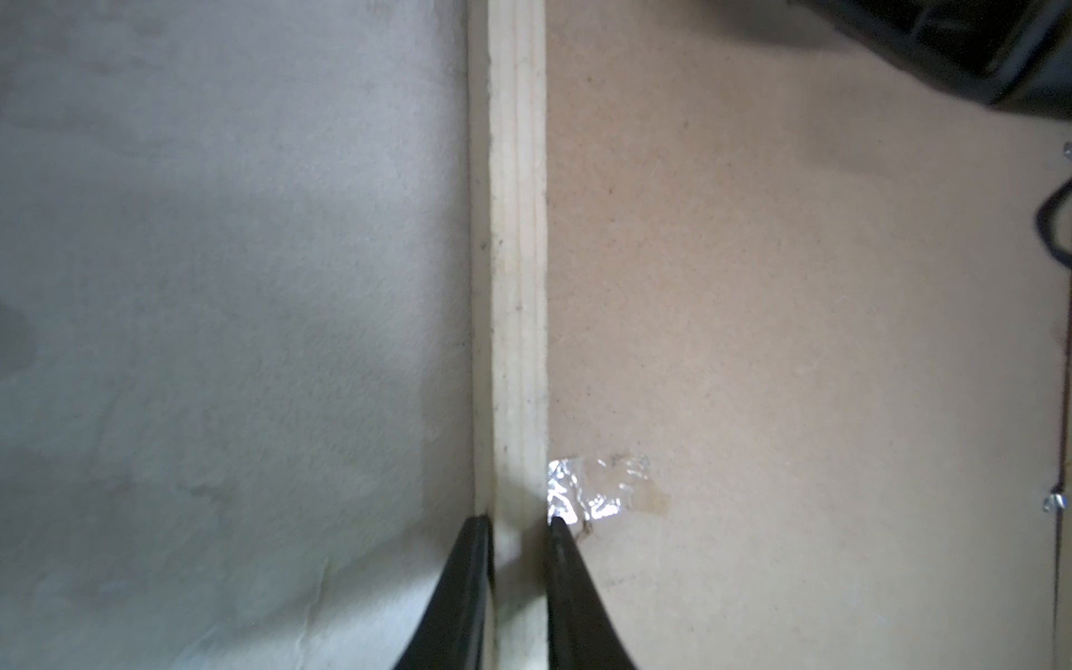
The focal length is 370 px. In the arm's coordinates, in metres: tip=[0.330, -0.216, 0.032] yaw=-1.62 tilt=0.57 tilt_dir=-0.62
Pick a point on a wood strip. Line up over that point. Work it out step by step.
Wood strip: pixel (508, 52)
Going straight down, the gripper lands at: (513, 540)
Error right in the image: about -0.004 m
Error up in the image: about 0.109 m
Image right, in the arm's axes = (cos(yaw), sin(yaw)) = (cos(-1.62), sin(-1.62)) = (-0.049, -0.999)
Image up, in the arm's axes = (-sin(yaw), cos(yaw)) = (0.999, -0.049)
Move = error right * image right + error up * image up = -0.004 * (-0.049, -0.999) + 0.109 * (0.999, -0.049) = (0.109, -0.001) m
Goal = tip + move = (0.330, -0.216) + (0.109, -0.001) = (0.439, -0.217) m
Distance to move = sqrt(0.109^2 + (-0.001)^2) = 0.109 m
Lined up to begin with (within 0.02 m)? 0.109 >= 0.02, so no
